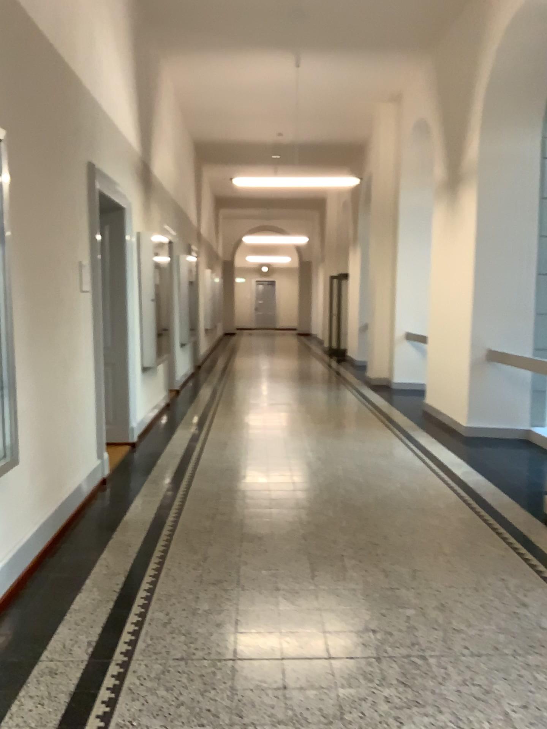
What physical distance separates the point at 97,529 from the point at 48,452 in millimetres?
618

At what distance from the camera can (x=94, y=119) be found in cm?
476

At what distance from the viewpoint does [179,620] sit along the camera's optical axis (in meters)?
2.81

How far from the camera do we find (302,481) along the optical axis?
16.1 feet

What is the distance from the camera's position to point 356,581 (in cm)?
322

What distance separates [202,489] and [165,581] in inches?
58.9

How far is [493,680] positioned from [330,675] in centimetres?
63

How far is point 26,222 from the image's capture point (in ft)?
10.6

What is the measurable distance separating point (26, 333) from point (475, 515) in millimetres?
3086

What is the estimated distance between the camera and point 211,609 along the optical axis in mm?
2920

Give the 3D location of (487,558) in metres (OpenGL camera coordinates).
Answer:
(1.22, -1.12, -3.51)

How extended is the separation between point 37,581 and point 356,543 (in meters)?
1.80

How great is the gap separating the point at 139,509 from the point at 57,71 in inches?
114

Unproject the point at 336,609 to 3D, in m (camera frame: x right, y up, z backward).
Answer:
(0.29, -1.18, -2.93)

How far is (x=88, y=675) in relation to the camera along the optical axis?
2.42 metres

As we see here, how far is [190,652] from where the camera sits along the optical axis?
2.57 meters

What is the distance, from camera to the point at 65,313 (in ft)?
13.1

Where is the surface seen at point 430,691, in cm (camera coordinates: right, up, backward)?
(59, -125, -233)
